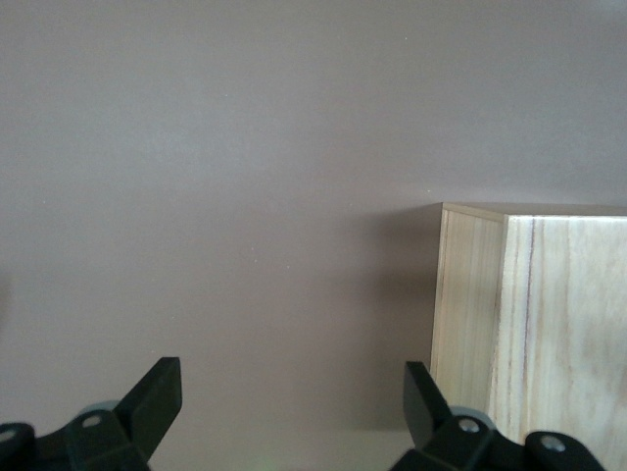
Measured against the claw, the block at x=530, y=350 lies right.
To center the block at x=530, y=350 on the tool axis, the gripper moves 25.5 cm to the right and 8.8 cm down.
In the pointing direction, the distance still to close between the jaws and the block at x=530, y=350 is 26.2 cm.
